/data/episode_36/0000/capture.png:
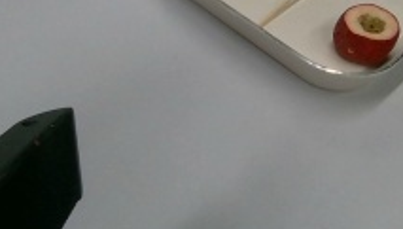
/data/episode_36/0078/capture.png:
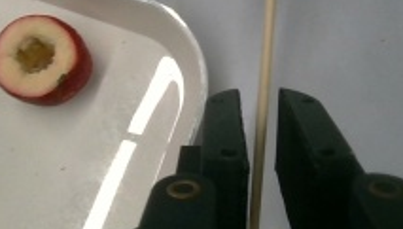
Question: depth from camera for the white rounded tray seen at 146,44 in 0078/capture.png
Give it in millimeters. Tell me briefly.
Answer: The depth is 147 millimeters.

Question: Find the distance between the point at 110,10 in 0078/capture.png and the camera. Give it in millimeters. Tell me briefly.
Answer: Around 143 millimeters.

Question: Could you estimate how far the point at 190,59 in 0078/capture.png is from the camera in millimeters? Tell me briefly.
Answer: That's 137 millimeters.

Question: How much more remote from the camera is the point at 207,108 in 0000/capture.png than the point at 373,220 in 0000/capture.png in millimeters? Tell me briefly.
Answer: Estimated 30 millimeters.

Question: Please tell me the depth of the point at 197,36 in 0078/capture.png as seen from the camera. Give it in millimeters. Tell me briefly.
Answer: Somewhere near 149 millimeters.

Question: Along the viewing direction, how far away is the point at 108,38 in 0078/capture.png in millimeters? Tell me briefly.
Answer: Somewhere near 148 millimeters.

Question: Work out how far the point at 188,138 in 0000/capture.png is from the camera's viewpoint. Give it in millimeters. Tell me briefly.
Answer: Approximately 174 millimeters.

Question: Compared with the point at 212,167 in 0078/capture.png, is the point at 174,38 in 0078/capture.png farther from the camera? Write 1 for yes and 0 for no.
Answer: 1

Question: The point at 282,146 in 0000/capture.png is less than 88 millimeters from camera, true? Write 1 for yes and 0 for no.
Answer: 0

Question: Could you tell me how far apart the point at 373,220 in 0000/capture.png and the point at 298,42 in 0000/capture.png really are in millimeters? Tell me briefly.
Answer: Best guess: 97 millimeters.

